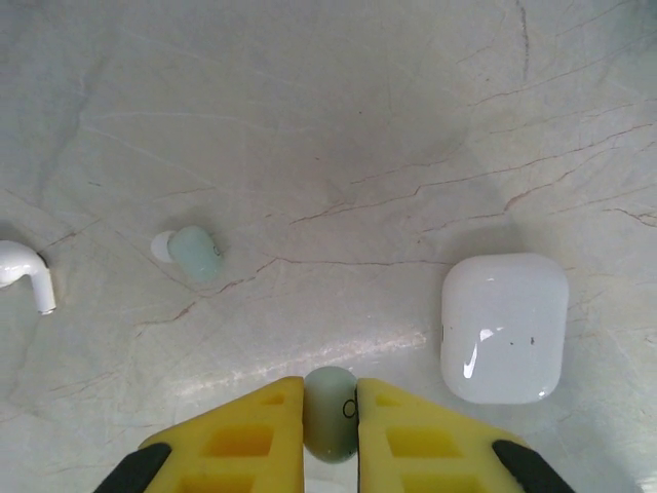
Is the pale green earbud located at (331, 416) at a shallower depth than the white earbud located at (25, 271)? yes
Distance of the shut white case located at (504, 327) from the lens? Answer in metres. 0.144 metres
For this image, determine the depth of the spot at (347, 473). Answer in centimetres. 18.6 centimetres
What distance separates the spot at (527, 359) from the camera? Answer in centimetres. 14.7 centimetres
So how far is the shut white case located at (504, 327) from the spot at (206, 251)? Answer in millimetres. 112 millimetres
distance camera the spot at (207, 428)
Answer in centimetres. 6.8 centimetres
